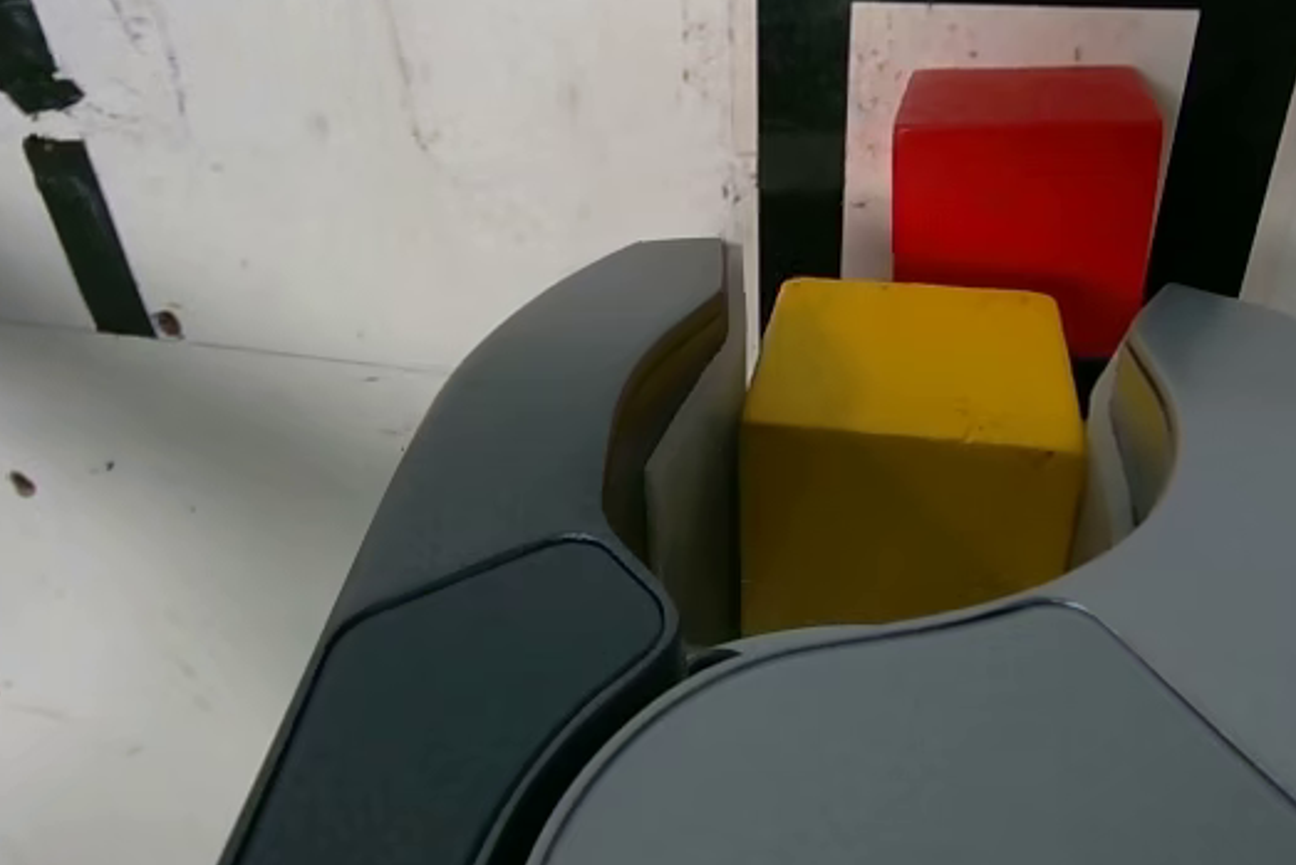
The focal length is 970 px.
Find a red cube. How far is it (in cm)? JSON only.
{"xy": [1027, 172], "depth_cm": 14.8}
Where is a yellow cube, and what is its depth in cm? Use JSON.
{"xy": [910, 459], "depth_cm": 11.1}
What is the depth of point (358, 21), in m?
0.206
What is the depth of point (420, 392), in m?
0.255
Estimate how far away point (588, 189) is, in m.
0.214
